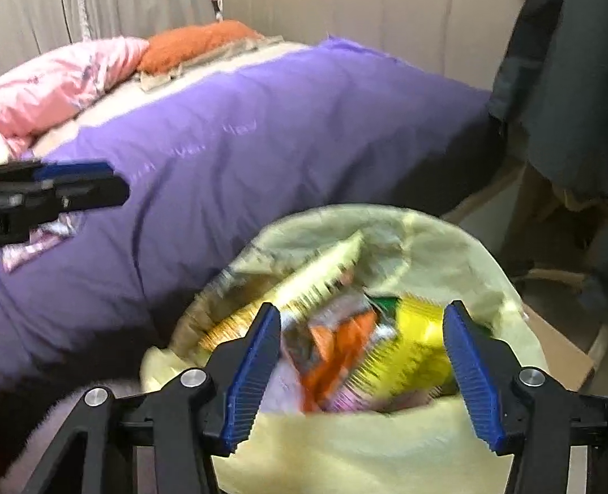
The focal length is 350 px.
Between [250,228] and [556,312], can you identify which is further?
[556,312]

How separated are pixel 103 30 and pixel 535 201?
8.026 feet

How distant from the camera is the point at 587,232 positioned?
0.84m

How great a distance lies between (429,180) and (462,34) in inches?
15.11

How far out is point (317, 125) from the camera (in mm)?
468

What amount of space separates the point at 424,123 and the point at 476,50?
0.29 m

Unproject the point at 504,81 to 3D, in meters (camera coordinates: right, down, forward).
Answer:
(0.309, -0.262, 0.441)

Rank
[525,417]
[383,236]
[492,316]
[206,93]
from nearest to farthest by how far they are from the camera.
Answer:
[525,417], [492,316], [383,236], [206,93]

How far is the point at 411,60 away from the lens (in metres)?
0.70

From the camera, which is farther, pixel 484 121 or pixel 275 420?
pixel 484 121

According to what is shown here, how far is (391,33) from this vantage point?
70.6 cm

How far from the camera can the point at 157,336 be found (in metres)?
0.30

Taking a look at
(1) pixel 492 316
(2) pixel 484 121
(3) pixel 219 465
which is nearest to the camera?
(3) pixel 219 465

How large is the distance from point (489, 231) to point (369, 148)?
20.38 inches

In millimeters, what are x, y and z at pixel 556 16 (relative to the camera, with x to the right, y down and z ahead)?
(352, -333, 322)

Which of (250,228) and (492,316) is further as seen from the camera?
(250,228)

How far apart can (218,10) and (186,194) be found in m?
2.23

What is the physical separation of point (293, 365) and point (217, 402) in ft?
0.47

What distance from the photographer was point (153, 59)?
36.13 inches

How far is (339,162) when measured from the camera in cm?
39.5

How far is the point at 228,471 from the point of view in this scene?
0.12 metres

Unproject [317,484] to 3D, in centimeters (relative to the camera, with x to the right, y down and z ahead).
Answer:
(0.1, 8.9, 10.9)

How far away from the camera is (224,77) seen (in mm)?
760
